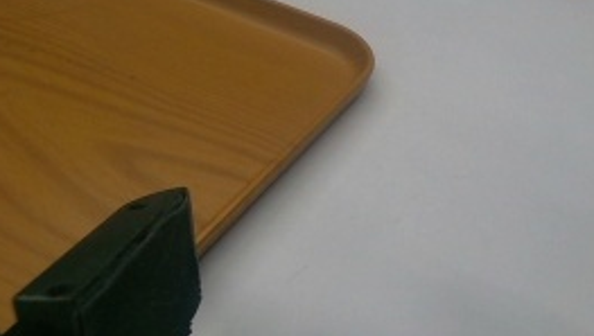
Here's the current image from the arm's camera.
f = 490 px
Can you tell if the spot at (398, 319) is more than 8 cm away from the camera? Yes
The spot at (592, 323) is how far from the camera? Somewhere near 14.8 cm.
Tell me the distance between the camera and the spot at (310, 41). About 25.3 cm from the camera.
